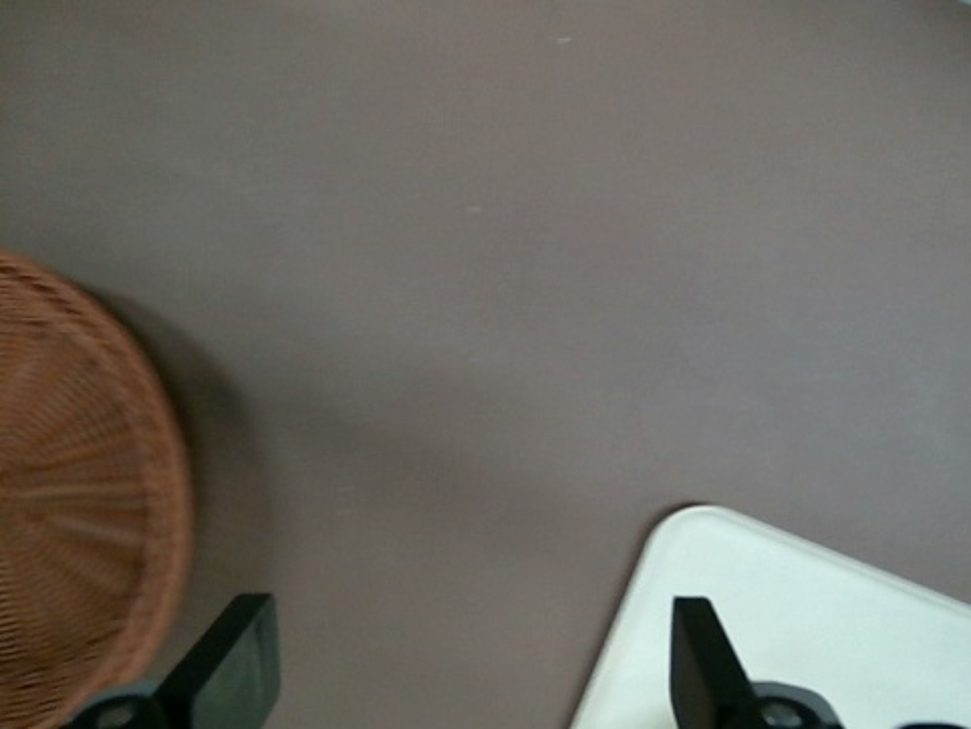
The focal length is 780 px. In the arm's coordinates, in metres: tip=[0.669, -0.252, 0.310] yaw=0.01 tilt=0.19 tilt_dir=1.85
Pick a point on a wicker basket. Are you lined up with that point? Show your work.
Wicker basket: pixel (37, 460)
Spot straight below the gripper: (540, 460)
Offset right in the picture ≈ -0.298 m
Offset up in the picture ≈ 0.002 m
Picture right, in the arm's axes = (cos(yaw), sin(yaw)) = (cos(0.01), sin(0.01)) = (1.000, 0.010)
Picture up, in the arm's axes = (-sin(yaw), cos(yaw)) = (-0.010, 1.000)
Move = offset right · picture right + offset up · picture up = -0.298 · (1.000, 0.010) + 0.002 · (-0.010, 1.000) = (-0.298, -0.001) m
Target = tip + move = (0.669, -0.252) + (-0.298, -0.001) = (0.371, -0.253) m
Distance to move = √((-0.298)² + (-0.001)²) = 0.298 m
Lined up (within 0.02 m)? 0.298 ≥ 0.02, so no
